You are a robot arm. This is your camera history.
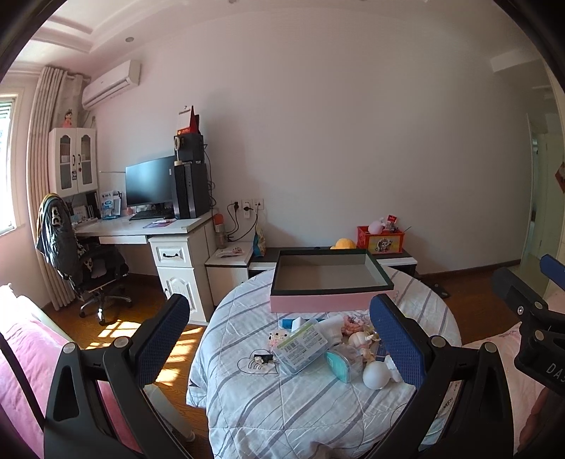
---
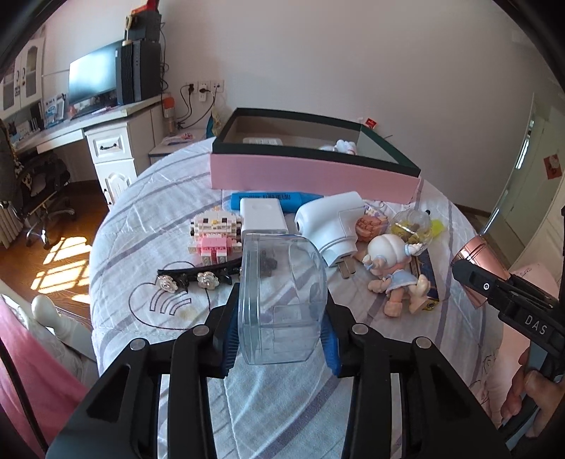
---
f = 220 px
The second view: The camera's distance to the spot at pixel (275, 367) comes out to 11.2 centimeters.
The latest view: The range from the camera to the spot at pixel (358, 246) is 19.8 centimeters.
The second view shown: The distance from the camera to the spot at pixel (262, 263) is 8.9 centimeters.
